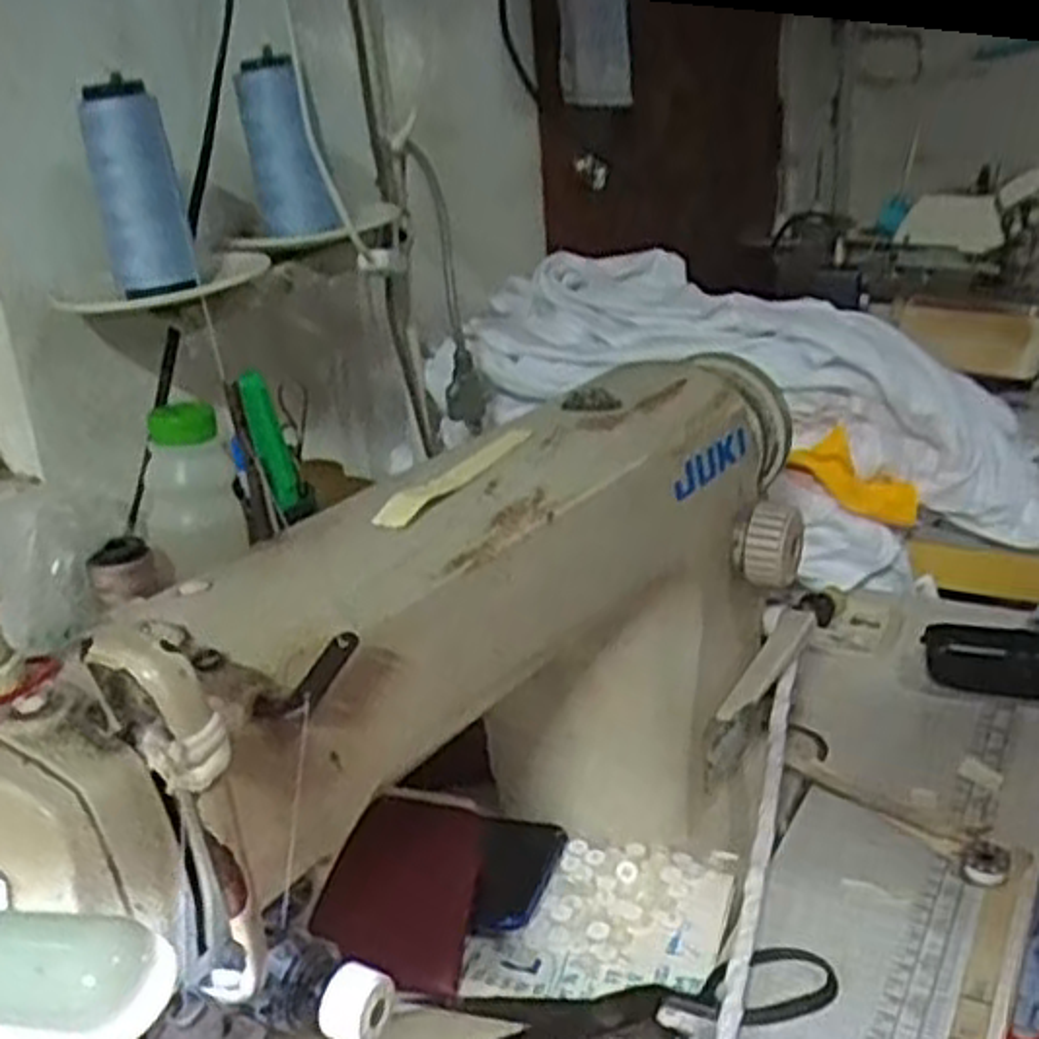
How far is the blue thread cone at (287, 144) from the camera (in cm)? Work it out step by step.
Endpoints: (251, 57), (305, 237)
True size ≈ 11.9 cm
Apparent size = sqrt((305 - 251)^2 + (237 - 57)^2) = 188 px
Focal length ≈ 1110 px
Distance from the camera = focal length * true size / apparent size = 1110 * 11.9 / 188 = 70.3 cm
